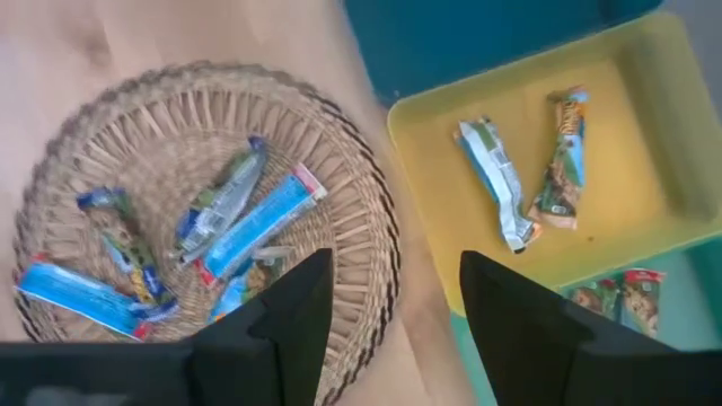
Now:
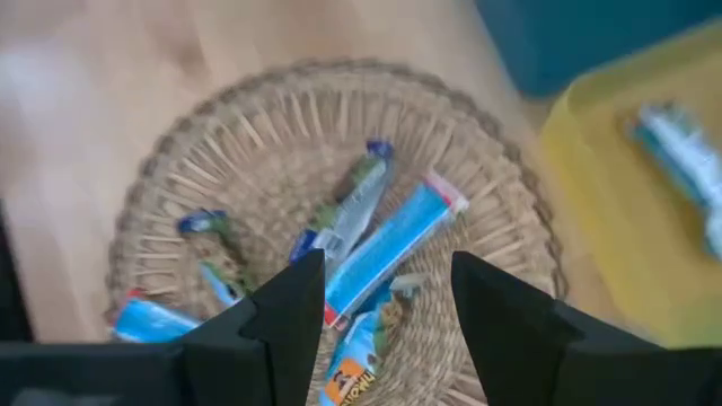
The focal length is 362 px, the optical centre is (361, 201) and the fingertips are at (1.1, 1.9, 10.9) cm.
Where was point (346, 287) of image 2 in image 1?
[224, 256]
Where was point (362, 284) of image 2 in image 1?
[235, 254]
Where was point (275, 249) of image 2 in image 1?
[170, 224]
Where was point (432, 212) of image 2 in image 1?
[296, 198]
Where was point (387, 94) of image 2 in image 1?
[270, 96]
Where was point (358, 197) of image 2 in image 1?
[234, 183]
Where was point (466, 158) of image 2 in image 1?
[331, 154]
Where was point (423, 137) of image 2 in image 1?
[298, 134]
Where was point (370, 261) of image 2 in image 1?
[243, 235]
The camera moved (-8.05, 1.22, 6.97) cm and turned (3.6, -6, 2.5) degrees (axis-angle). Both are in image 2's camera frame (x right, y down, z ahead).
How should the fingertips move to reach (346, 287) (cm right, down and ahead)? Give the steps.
Same point in image 1: (224, 256)
Lens distortion: small
Corrected for the turn = (224, 256) rotated by (-3.6, 6, -2.5) degrees = (267, 282)
Disparity in x = 267 - 346 = -79 px
Pixels from centre = 267 - 361 = -94 px
Depth = (focal length × move right - pixels from centre × move ahead) / disparity = (362 × (-8.05) - (-94) × 6.97) / (-79) = (-2914.1 - (-655.18)) / (-79) = -2258.92 / (-79) = 28.6 cm
Right of the camera = (x - centre x) × depth / focal length = (346 - 361) × 28.6 / 362 = -1.2 cm
Down from the camera = (y - centre y) × depth / focal length = (287 - 201) × 28.6 / 362 = 6.8 cm
Offset = (right, down, depth) - fingertips = (-1.2, 6.8, 28.6) - (1.1, 1.9, 10.9) = (-2.3, 4.9, 17.7) cm
Between the fingers? no
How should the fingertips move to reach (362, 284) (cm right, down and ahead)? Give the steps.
Same point in image 1: (235, 254)
Lens distortion: small
Corrected for the turn = (235, 254) rotated by (-3.6, 6, -2.5) degrees = (278, 280)
Disparity in x = 278 - 362 = -84 px
Pixels from centre = 278 - 361 = -83 px
Depth = (focal length × move right - pixels from centre × move ahead) / disparity = (362 × (-8.05) - (-83) × 6.97) / (-84) = (-2914.1 - (-578.51)) / (-84) = -2335.59 / (-84) = 27.8 cm
Right of the camera = (x - centre x) × depth / focal length = (362 - 361) × 27.8 / 362 = 0.1 cm
Down from the camera = (y - centre y) × depth / focal length = (284 - 201) × 27.8 / 362 = 6.4 cm
Offset = (right, down, depth) - fingertips = (0.1, 6.4, 27.8) - (1.1, 1.9, 10.9) = (-1.0, 4.5, 16.9) cm
Between the fingers? no
